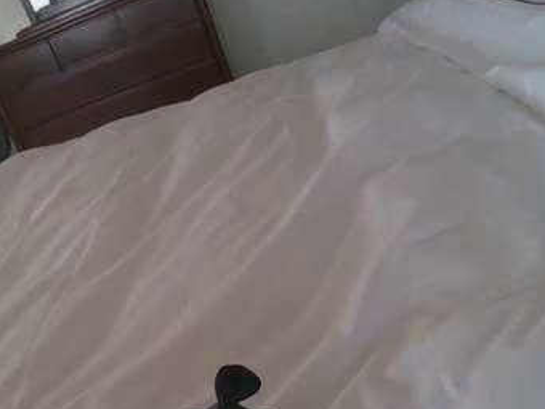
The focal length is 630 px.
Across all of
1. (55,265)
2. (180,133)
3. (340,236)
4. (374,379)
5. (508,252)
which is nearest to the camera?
(374,379)

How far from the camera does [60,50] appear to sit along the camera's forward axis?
9.775 ft

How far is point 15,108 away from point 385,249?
112.29 inches

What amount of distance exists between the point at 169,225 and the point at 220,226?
0.104m

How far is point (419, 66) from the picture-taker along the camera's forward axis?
111.7 cm

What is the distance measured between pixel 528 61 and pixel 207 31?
7.446ft

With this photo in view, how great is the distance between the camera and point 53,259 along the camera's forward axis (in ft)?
2.849

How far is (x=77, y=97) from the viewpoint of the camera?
10.032 feet

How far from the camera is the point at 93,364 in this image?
58.8cm

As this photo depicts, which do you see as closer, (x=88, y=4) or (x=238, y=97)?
(x=238, y=97)

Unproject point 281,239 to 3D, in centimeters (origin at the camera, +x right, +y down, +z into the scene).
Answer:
(0.9, 4.0, 70.4)

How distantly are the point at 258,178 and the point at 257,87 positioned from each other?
587mm

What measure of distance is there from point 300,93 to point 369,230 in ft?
2.152

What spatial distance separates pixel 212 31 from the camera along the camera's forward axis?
9.870 ft

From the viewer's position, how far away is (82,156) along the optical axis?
135.9cm

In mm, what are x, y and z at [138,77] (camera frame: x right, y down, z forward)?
(-645, -605, 3042)

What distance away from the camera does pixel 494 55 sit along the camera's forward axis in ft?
3.379

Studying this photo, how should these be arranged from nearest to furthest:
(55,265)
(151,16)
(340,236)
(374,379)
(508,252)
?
(374,379) → (508,252) → (340,236) → (55,265) → (151,16)

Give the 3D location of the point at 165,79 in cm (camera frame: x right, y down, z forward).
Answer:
(-51.5, -59.6, 305.7)

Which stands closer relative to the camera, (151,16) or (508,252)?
(508,252)

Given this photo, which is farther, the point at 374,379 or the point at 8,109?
the point at 8,109

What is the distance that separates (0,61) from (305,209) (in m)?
2.693

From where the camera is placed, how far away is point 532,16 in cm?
95.4
